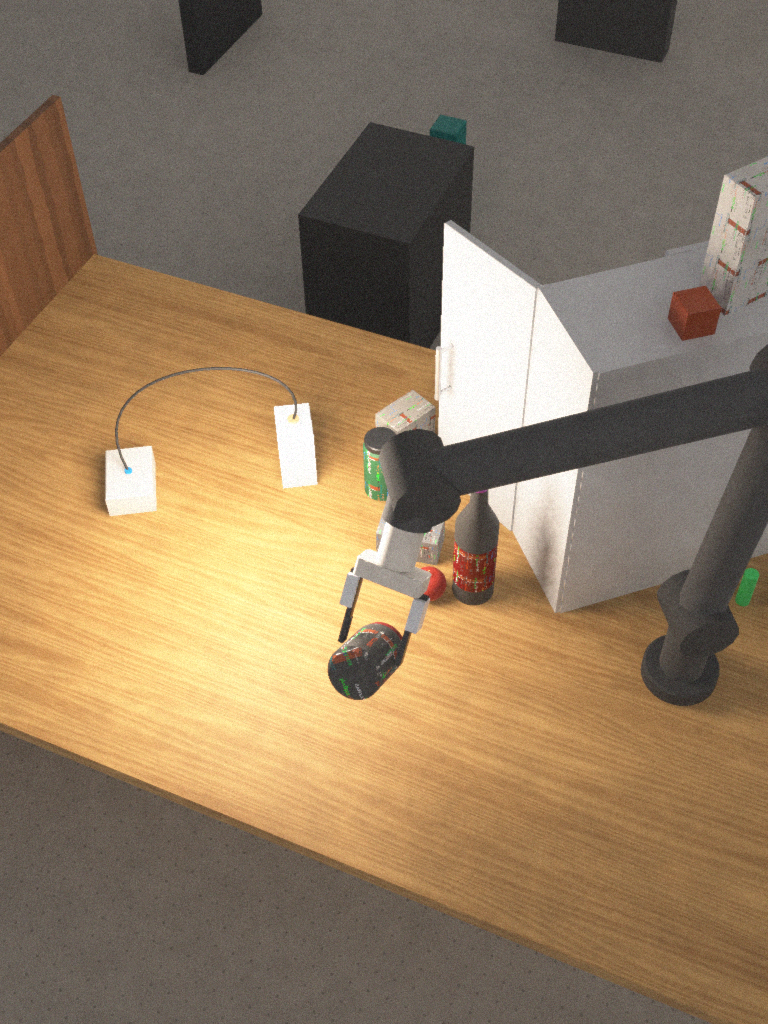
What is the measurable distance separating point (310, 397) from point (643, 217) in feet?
6.675

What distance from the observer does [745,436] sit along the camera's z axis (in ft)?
6.617

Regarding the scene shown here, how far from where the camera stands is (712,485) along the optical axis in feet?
6.860

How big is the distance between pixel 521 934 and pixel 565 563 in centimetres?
61.5

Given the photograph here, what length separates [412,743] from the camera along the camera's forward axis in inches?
81.53

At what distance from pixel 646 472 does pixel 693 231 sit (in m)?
2.381

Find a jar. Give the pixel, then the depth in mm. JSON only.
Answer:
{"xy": [365, 661], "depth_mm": 1834}

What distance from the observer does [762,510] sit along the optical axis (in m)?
1.765

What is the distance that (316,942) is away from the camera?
261.3 centimetres

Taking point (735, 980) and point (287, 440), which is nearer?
point (735, 980)

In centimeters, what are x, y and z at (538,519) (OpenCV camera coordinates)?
(27.2, 1.3, 219.2)

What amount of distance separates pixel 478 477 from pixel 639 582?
623 millimetres

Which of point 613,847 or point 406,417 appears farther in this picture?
point 406,417

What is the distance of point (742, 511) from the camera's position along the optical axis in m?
1.774

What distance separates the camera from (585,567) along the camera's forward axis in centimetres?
215.1

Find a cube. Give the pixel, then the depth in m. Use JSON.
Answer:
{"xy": [694, 313], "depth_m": 1.787}

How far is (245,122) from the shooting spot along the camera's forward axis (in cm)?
458.3

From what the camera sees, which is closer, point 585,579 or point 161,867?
point 585,579

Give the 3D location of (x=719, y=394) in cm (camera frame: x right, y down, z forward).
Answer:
(44.1, -15.4, 163.7)
